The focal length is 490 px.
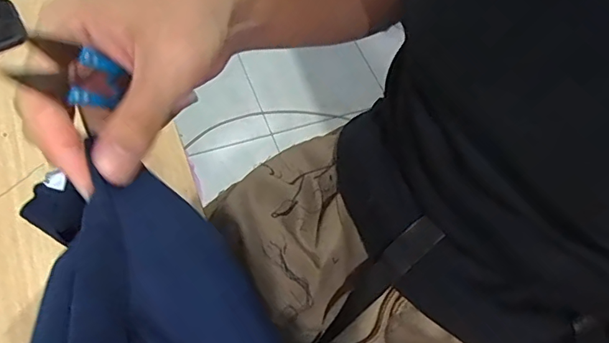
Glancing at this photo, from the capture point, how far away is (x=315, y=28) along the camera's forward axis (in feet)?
1.24

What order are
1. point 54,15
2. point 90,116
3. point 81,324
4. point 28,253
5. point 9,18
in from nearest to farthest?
point 81,324 → point 54,15 → point 90,116 → point 28,253 → point 9,18

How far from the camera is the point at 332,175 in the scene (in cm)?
48.3

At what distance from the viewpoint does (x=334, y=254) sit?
471mm

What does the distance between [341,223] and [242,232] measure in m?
0.10

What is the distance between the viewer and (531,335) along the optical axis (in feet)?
1.26

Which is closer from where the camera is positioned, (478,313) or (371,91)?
(478,313)

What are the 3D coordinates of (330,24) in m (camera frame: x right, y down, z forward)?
(0.019, -0.114, 0.390)

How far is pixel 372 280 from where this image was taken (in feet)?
1.35

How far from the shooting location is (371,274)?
1.357 feet

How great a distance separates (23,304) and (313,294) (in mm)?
266

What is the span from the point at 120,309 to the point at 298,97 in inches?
53.93

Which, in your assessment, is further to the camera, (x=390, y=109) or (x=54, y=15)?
(x=390, y=109)

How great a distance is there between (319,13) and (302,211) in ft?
0.62

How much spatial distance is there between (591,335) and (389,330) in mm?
150

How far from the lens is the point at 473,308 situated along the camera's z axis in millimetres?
387

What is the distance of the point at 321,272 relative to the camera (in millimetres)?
486

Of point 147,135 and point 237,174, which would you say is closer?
point 147,135

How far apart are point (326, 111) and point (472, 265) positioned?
1.23 metres

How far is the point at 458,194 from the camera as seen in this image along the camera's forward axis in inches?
14.57

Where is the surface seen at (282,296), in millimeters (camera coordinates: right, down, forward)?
(-21, 119, 464)

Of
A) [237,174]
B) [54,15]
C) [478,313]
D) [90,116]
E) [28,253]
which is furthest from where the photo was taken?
[237,174]

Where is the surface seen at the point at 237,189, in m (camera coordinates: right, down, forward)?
(-0.069, 0.018, 0.494)
